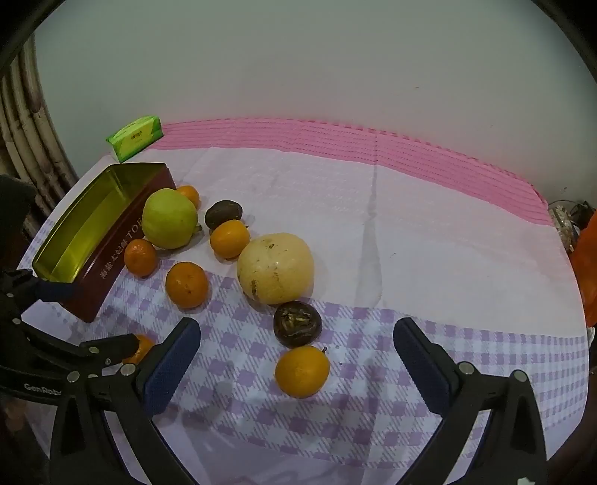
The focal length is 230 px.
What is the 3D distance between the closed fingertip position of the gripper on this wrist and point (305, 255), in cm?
6.4

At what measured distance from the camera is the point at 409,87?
324 millimetres

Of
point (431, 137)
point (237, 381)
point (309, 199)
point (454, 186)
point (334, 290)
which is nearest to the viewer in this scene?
point (237, 381)

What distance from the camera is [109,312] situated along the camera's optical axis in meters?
0.190

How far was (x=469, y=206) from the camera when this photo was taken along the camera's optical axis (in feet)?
0.949

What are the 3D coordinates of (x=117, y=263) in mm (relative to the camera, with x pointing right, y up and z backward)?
(-216, -13, -217)

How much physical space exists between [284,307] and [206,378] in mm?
91

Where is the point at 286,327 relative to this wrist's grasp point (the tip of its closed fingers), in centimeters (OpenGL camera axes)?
(-0.9, -2.1, -4.2)

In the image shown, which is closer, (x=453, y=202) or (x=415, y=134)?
(x=453, y=202)

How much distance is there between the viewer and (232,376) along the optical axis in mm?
163

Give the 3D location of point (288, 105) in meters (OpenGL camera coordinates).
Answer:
(-0.016, 0.320, -0.425)

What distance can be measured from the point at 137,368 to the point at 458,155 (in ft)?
1.910

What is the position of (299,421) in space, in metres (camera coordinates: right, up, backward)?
(0.003, -0.128, -0.141)

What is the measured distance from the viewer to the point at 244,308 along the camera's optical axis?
0.200 meters

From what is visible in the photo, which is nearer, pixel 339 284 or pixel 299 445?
pixel 299 445

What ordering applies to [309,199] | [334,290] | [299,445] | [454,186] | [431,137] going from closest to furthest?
[299,445], [334,290], [309,199], [454,186], [431,137]

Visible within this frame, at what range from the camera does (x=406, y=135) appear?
1.338 ft

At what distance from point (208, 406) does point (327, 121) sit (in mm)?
518

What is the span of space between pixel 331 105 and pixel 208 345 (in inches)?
18.62

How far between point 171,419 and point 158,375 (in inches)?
5.11

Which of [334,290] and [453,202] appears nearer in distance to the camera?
[334,290]

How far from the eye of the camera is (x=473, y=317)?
0.184 metres

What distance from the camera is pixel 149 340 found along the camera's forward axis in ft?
0.537

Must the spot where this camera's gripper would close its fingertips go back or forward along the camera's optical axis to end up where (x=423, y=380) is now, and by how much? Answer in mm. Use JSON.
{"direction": "back", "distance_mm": 57}

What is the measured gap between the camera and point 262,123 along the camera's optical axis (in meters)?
0.440

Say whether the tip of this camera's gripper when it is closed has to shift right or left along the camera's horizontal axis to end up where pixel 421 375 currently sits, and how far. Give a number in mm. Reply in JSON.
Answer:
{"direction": "right", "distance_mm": 51}

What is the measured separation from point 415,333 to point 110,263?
11.65 inches
